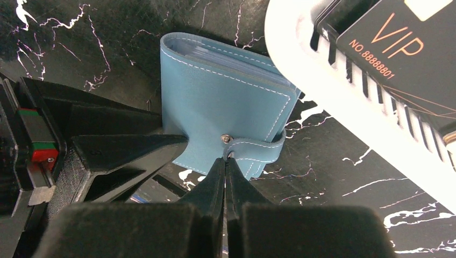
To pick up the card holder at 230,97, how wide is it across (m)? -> Close to 0.075 m.
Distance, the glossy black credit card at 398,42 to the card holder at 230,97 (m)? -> roughly 0.074 m
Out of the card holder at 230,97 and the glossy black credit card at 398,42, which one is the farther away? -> The farther one is the card holder.
